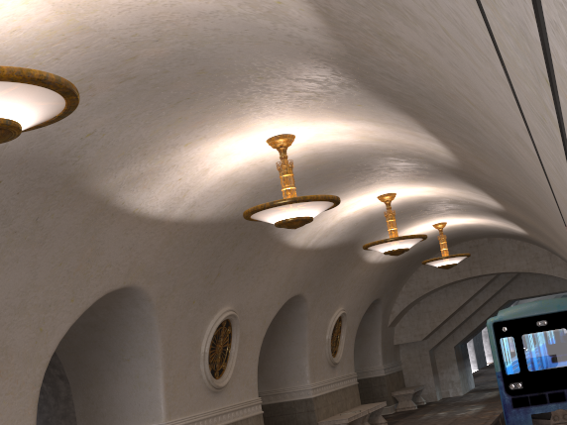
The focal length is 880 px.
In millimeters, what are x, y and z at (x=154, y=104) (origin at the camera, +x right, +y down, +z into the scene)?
(-1059, -885, 7221)

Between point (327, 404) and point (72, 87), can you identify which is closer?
point (72, 87)

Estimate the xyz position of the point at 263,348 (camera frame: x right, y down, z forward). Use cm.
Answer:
(-39, 264, 1707)

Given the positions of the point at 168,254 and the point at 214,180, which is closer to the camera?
the point at 214,180

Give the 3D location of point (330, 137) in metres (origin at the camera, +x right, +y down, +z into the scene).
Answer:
(0.50, -0.80, 9.29)

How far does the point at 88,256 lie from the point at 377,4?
6.02m

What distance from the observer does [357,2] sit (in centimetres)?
381

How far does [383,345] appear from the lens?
22.7 meters

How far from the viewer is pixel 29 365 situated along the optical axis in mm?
8588

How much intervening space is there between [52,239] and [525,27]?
749cm

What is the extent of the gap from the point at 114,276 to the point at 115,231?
0.75m

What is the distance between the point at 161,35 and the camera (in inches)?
230

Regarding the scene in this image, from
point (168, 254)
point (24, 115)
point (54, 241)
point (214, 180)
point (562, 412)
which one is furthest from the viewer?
point (562, 412)

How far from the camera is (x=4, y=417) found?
8252mm

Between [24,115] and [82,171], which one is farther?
[82,171]

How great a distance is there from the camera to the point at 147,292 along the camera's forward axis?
34.2ft

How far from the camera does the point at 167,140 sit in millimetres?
8098

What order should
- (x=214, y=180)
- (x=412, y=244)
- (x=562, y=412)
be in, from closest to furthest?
(x=214, y=180) < (x=412, y=244) < (x=562, y=412)

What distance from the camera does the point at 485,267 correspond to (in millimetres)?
22356

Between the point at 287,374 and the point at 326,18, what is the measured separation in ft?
42.7

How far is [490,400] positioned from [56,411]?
1274 centimetres

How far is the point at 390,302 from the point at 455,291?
6.84 feet

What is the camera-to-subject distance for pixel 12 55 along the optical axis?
5.69 m
